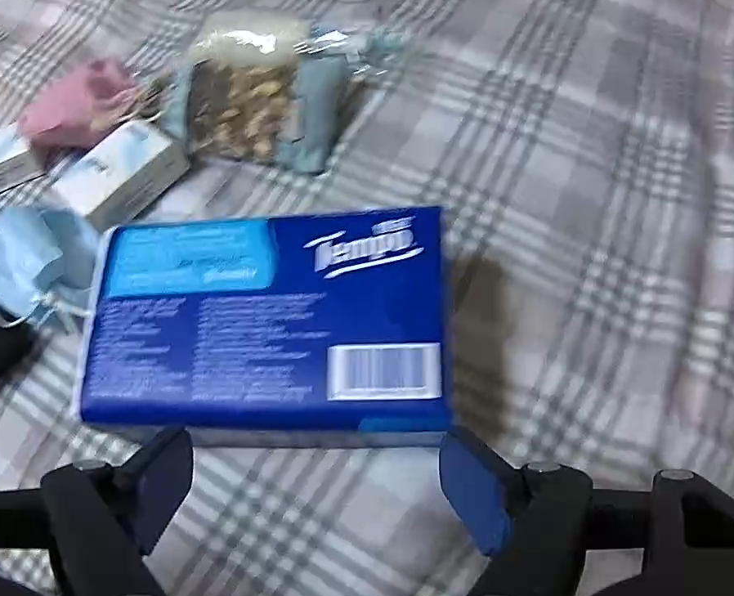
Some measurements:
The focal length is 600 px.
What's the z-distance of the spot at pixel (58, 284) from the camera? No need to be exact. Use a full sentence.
Seen from the camera, the spot at pixel (58, 284) lies at a depth of 29 cm.
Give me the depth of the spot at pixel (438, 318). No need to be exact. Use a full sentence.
From the lens, the spot at pixel (438, 318) is about 23 cm away.
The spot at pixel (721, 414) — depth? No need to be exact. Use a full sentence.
The spot at pixel (721, 414) has a depth from the camera of 26 cm.
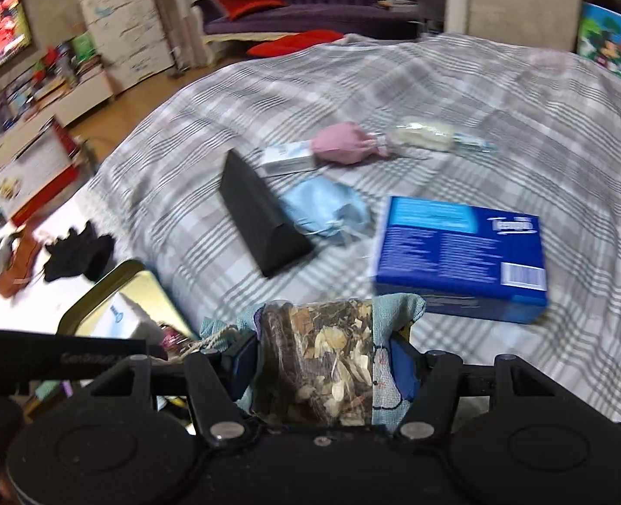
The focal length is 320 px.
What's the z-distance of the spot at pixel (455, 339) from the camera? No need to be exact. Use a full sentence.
Seen from the camera, the spot at pixel (455, 339) lies at a depth of 26 cm.
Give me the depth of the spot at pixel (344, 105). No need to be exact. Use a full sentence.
From the lens, the spot at pixel (344, 105) is about 52 cm away.
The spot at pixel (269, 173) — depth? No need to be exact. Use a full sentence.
The spot at pixel (269, 173) has a depth from the camera of 44 cm.
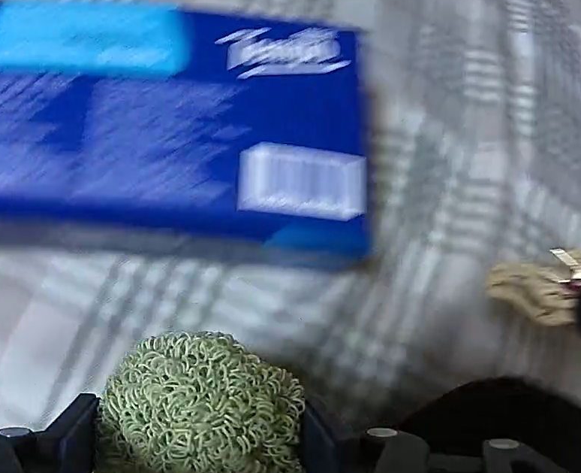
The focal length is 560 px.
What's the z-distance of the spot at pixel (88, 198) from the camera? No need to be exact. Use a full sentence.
Seen from the camera, the spot at pixel (88, 198) lies at a depth of 17 cm.
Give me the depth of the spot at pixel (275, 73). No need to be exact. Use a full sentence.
From the lens, the spot at pixel (275, 73) is about 20 cm away.
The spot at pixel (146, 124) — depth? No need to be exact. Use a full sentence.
The spot at pixel (146, 124) has a depth from the camera of 18 cm.
